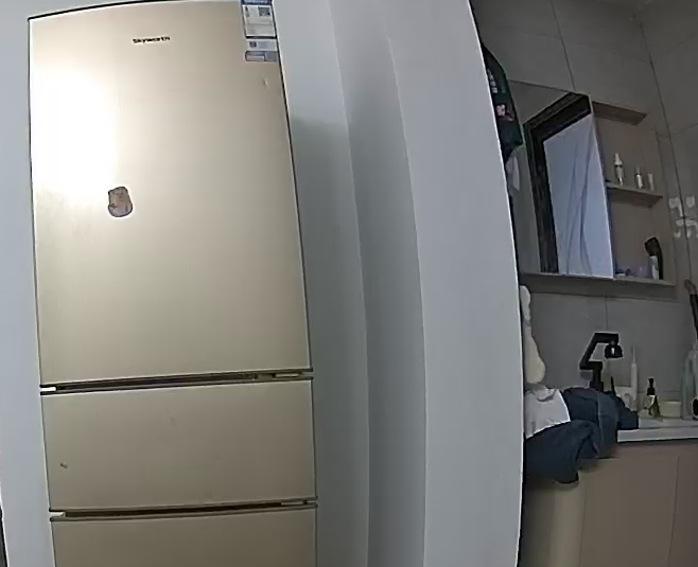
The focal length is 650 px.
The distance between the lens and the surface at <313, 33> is 194.5 cm.
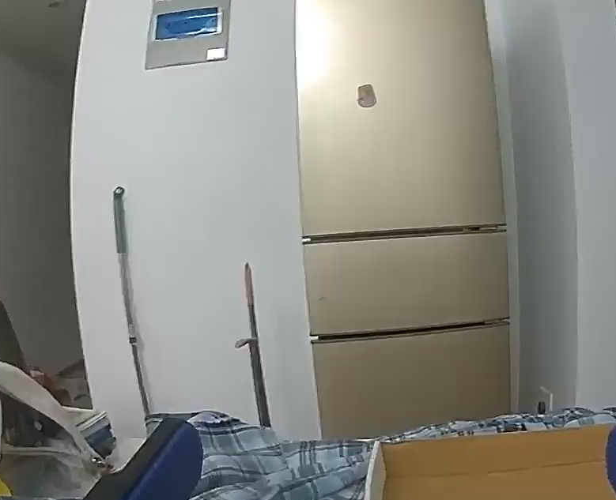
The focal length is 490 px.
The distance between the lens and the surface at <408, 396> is 120.6 cm.
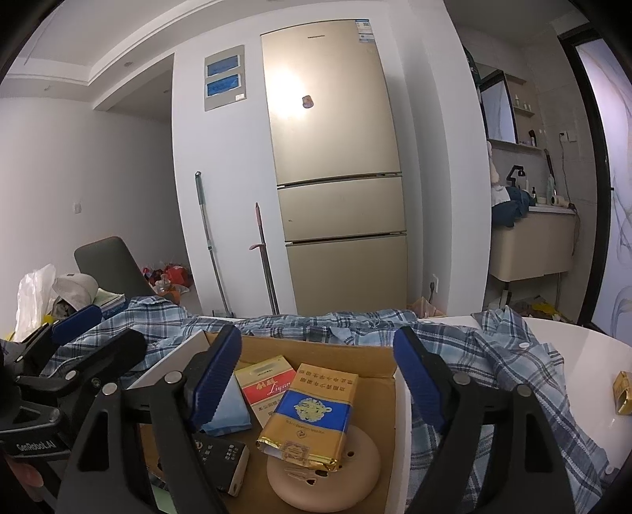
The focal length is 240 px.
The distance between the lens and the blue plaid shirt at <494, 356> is 16.7 cm.
